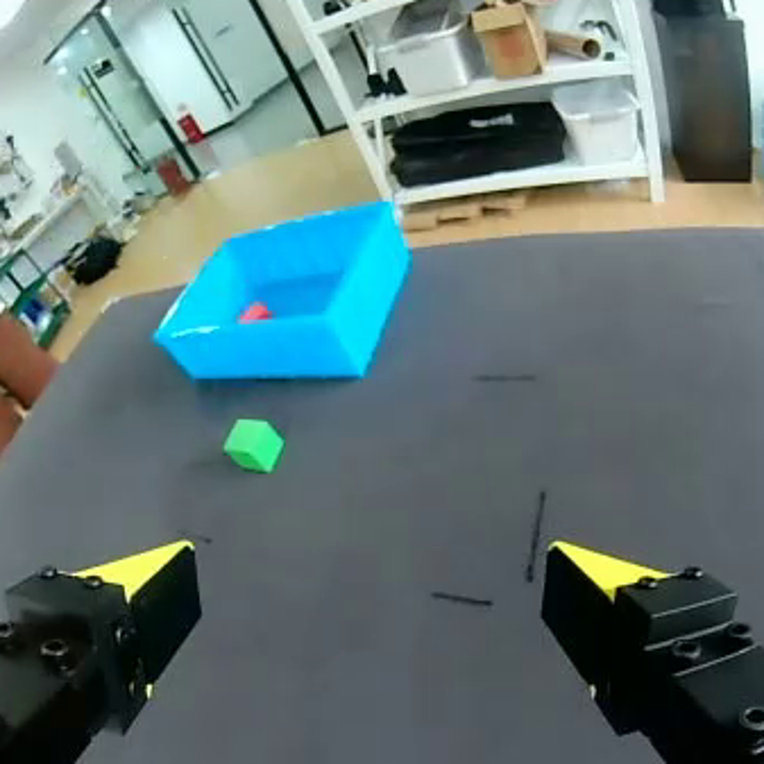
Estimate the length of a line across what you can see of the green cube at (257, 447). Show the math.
True size ≈ 4.4 cm
Edge pixels: (230, 433), (279, 458)
Apparent size = √((279 − 230)² + (458 − 433)²) = 55 px
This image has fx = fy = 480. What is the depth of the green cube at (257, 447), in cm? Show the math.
Distance = focal length × true size / apparent size = 480 × 4.4 / 55 = 38.4 cm
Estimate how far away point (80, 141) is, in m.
3.52
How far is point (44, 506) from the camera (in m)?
0.47
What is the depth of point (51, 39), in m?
3.02
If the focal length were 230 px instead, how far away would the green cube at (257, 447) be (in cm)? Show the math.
Distance = focal length × true size / apparent size = 230 × 4.4 / 55 = 18.4 cm
